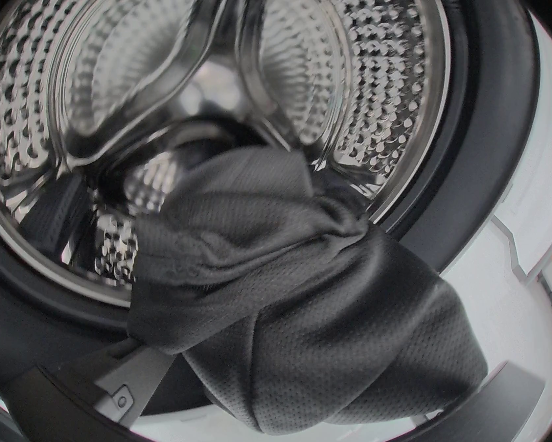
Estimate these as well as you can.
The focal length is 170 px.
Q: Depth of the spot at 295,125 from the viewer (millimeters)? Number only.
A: 289
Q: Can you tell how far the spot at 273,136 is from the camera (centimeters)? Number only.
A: 27.8
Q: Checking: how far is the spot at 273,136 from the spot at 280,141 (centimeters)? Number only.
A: 1.7
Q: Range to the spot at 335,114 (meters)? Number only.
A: 0.307
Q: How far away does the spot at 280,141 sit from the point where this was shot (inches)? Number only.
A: 11.4
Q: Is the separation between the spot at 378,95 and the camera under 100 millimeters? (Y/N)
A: N.
